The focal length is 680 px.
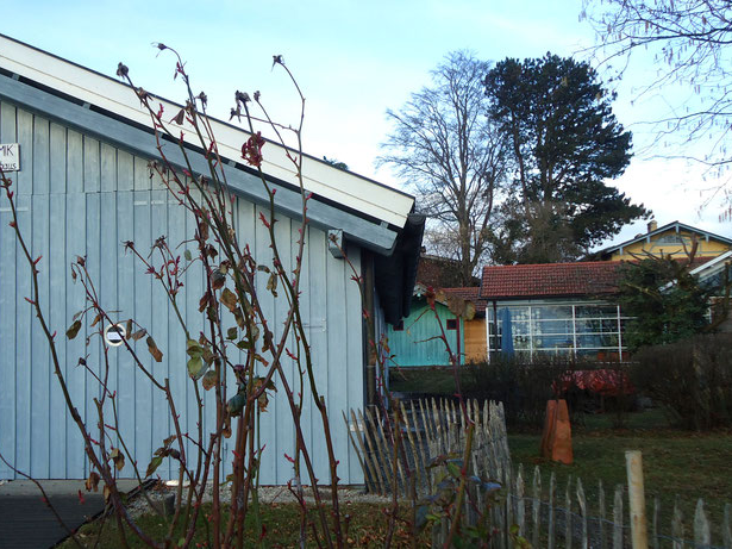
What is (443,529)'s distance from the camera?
4097mm

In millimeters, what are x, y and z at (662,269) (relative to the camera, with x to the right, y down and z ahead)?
(8891, -143, 20508)

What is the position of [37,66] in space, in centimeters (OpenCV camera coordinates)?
(-352, -223, 729)

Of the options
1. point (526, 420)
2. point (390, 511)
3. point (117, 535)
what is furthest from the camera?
point (526, 420)

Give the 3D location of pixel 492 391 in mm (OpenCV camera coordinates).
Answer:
(2342, 2165, 12671)

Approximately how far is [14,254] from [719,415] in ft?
36.5

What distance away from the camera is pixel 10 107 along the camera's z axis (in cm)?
762

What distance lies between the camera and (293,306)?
168cm

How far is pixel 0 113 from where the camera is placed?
762 centimetres

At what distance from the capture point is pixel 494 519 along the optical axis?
4.06m

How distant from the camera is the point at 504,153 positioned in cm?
3789

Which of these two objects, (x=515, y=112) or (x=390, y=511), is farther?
(x=515, y=112)

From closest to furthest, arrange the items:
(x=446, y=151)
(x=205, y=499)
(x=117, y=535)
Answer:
(x=117, y=535), (x=205, y=499), (x=446, y=151)

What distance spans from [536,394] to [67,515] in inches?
338

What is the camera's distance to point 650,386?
12462 mm

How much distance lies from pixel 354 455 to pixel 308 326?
1407 millimetres

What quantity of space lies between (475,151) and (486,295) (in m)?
13.4

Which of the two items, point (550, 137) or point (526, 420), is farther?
point (550, 137)

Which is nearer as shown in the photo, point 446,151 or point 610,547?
point 610,547

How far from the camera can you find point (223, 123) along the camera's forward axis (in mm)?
6812

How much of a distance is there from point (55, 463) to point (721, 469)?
26.6 ft

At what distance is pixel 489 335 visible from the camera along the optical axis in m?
27.1

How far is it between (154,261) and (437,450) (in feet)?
13.0
